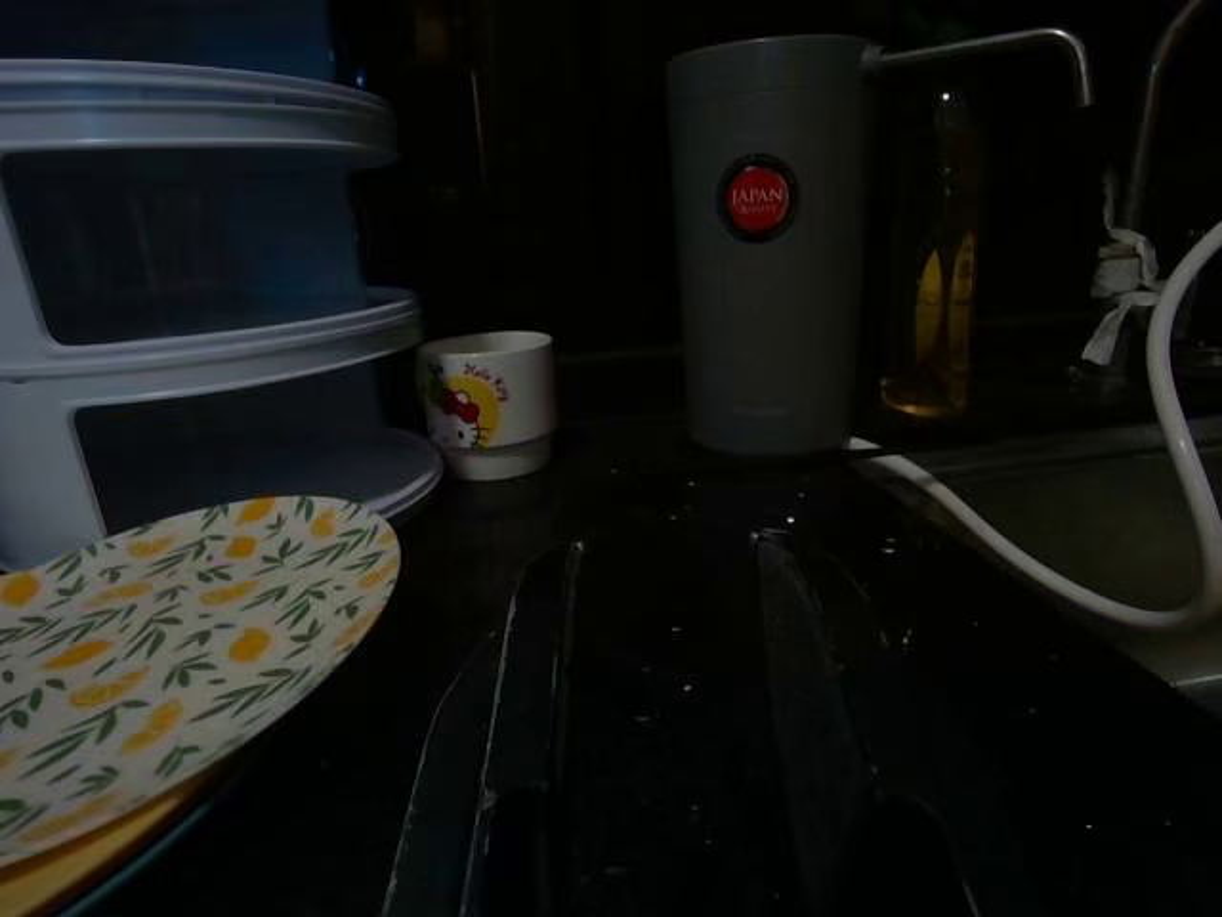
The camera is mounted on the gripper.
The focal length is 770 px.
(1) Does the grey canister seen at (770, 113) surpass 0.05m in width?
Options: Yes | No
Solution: Yes
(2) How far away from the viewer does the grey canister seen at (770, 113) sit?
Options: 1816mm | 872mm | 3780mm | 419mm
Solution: 419mm
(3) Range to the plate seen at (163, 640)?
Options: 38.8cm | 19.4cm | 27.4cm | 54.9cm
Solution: 27.4cm
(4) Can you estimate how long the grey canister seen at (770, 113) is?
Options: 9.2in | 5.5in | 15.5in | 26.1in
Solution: 9.2in
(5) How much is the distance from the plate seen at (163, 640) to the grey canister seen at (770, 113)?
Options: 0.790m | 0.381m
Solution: 0.381m
